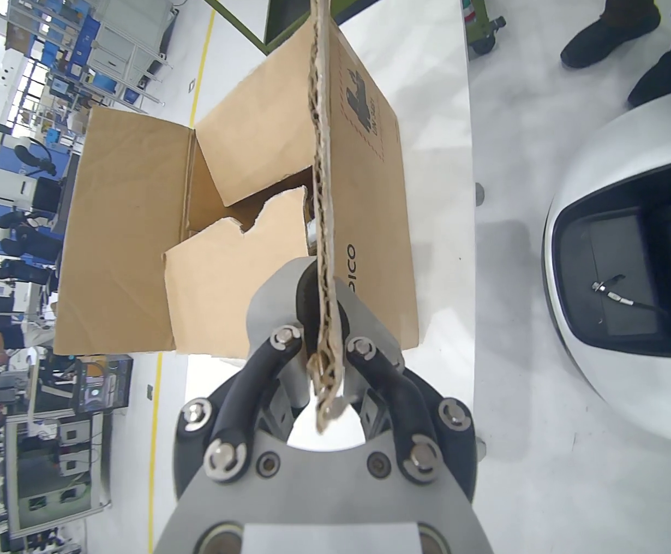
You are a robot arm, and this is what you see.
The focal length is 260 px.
<question>What depth does the camera see the surface at 108,198 at? I need it in m. No need to be exact. Digits only.</question>
<answer>0.29</answer>
<question>How much is the distance from the surface at 589,279 to the surface at 252,393? I need it in m. No need to be exact. Digits only.</question>
<answer>0.65</answer>
<question>Find the difference in distance from the camera, the surface at 589,279 versus the surface at 240,105. I need it in m. No need to be exact. Digits only.</question>
<answer>0.18</answer>
<question>Compare the surface at 123,440 with the surface at 59,319: which one is closer to the camera?</question>
<answer>surface at 59,319</answer>
<question>Which is the more faraway one, the surface at 580,390 or the surface at 252,393?</question>
<answer>surface at 580,390</answer>
